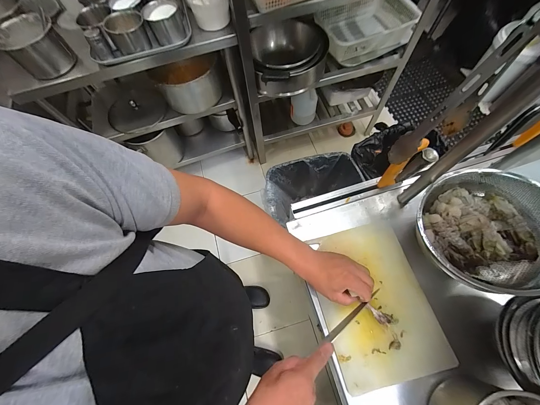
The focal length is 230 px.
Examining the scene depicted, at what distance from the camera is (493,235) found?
1.366ft

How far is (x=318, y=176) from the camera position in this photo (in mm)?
1073

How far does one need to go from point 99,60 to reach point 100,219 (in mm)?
839

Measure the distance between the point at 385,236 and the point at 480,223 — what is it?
0.158 metres

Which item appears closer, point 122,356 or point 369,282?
point 122,356

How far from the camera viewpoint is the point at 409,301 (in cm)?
46.4

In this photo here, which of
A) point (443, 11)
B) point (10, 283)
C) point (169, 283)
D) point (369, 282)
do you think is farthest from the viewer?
point (443, 11)

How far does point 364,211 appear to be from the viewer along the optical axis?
0.555 meters

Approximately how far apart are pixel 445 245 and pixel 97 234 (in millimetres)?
546

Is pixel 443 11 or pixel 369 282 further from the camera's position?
pixel 443 11

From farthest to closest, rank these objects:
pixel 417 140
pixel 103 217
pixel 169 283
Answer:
pixel 417 140
pixel 169 283
pixel 103 217

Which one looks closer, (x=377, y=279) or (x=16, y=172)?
(x=16, y=172)

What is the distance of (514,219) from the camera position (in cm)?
43.2

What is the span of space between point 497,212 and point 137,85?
1.355 m

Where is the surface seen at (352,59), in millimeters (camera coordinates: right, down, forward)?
(419, -730, 1175)

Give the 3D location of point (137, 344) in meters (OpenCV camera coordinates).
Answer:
(-0.114, 0.122, 0.198)

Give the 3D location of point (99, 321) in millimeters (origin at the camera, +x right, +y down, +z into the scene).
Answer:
(-132, 92, 178)

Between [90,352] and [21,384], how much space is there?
0.035m

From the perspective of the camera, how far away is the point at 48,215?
0.163m

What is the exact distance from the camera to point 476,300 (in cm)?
46.2

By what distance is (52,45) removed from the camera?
0.710 meters

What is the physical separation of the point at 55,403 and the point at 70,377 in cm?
1.5

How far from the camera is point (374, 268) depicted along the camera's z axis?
1.624 feet
